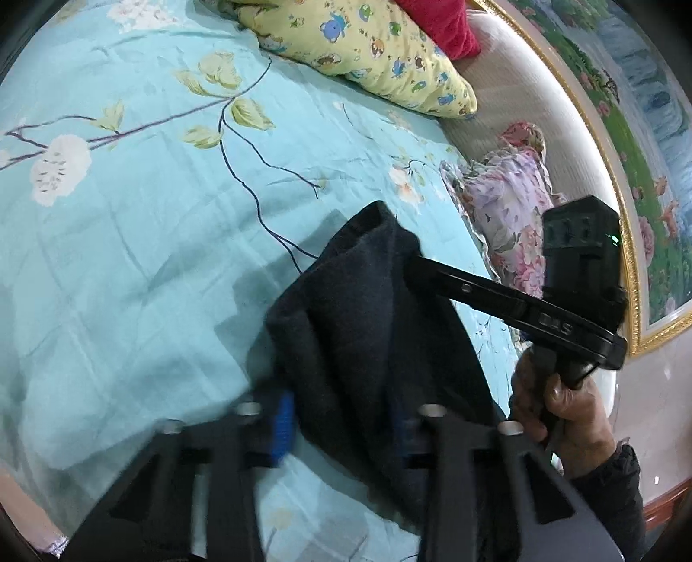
the dark navy pants @ (368, 346)–the pink flowered pillow @ (506, 215) distance	18.2 inches.
the point at (178, 111)–the turquoise flowered bedsheet @ (129, 238) distance	3.1 inches.
the point at (385, 111)–the point at (276, 382) distance	16.0 inches.
the point at (245, 354)–the point at (527, 180) distance	22.3 inches.
